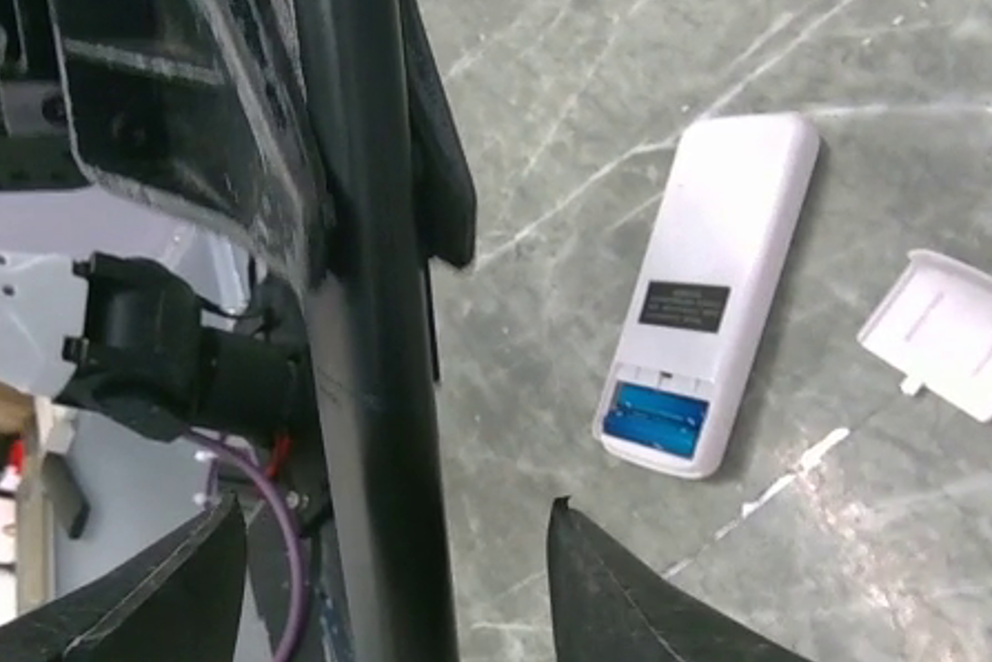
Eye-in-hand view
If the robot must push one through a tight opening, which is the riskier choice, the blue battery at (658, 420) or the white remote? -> the white remote
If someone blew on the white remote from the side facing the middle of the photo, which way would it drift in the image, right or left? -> right
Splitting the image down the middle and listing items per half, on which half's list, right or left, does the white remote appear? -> right
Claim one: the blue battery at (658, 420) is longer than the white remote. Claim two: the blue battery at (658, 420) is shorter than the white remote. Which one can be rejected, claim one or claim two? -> claim one
